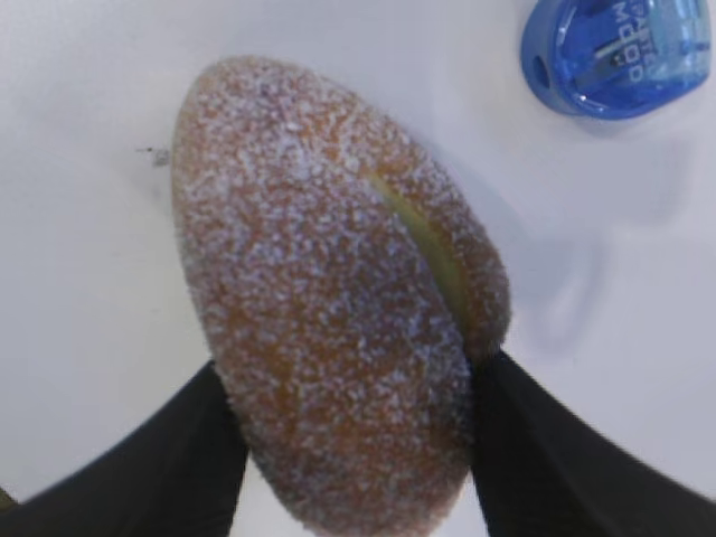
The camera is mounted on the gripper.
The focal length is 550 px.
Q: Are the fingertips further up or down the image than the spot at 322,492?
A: up
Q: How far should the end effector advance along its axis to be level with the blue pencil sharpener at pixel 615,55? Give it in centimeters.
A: 3.4
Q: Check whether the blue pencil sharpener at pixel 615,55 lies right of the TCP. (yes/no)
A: yes
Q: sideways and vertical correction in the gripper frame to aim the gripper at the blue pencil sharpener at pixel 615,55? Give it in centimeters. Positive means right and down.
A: (6.2, -6.1)
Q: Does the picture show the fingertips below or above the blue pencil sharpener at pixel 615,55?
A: below
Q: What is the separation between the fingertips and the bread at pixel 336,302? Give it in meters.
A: 0.038
